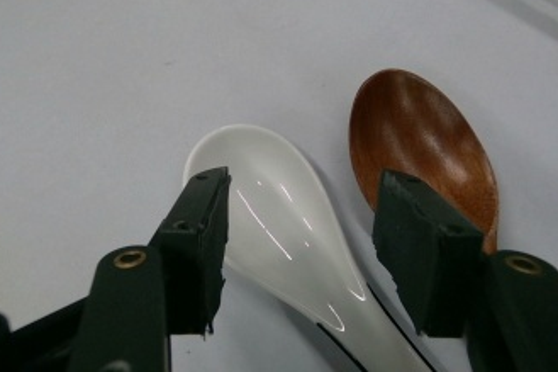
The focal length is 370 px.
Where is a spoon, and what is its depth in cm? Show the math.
Location: (412, 136)
Opposite edges: (350, 125), (494, 181)
Apparent size = √((494 - 350)² + (181 - 125)²) = 155 px
Real size ≈ 4.8 cm
Depth = focal length × real size / apparent size = 370 × 4.8 / 155 = 11.5 cm
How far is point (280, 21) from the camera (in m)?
0.172
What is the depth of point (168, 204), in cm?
13.9
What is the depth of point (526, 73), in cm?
14.0
